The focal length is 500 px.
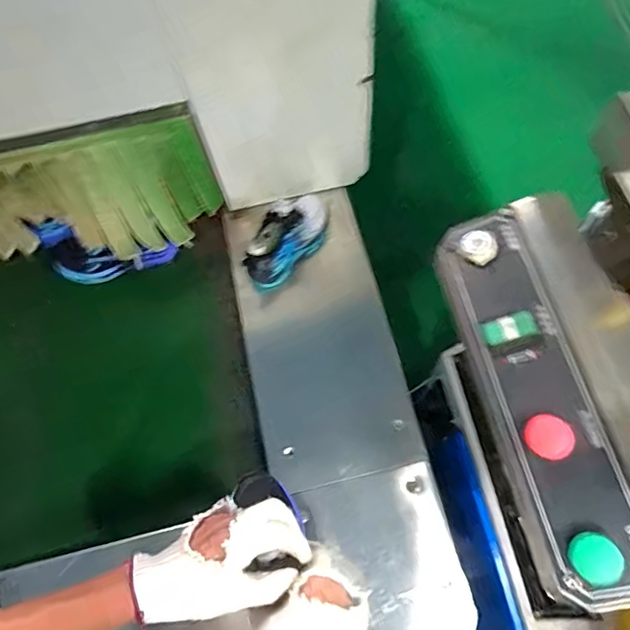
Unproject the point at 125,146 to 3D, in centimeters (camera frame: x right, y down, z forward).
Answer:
(-28.7, -25.7, 77.1)

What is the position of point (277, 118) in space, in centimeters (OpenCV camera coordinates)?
(-5.7, -30.8, 78.4)

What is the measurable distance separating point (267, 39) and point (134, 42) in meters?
0.17

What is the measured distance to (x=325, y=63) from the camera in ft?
2.33

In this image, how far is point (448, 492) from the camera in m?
1.09

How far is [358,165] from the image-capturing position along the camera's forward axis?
2.922 ft

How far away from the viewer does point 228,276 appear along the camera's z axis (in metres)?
0.93

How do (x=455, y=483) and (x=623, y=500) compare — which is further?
(x=455, y=483)

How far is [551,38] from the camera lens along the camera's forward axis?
1874mm

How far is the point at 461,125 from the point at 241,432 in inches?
75.32

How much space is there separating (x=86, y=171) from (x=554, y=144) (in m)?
1.88

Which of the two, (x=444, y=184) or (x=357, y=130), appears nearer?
(x=357, y=130)

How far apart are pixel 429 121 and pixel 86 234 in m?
1.81

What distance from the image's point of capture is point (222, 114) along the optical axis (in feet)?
2.48

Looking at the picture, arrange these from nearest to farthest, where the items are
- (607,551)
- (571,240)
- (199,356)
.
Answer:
1. (607,551)
2. (571,240)
3. (199,356)

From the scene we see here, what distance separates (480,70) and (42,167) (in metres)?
1.96

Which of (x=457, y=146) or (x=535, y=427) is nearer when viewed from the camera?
(x=535, y=427)

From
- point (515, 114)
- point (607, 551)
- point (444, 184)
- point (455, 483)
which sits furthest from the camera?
point (444, 184)

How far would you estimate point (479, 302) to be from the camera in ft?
2.42

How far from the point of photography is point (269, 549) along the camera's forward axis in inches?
18.35

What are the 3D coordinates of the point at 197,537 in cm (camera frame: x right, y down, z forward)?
(-10.8, 20.6, 46.2)

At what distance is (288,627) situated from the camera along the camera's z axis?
432 mm

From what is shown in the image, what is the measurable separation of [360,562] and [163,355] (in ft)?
1.70
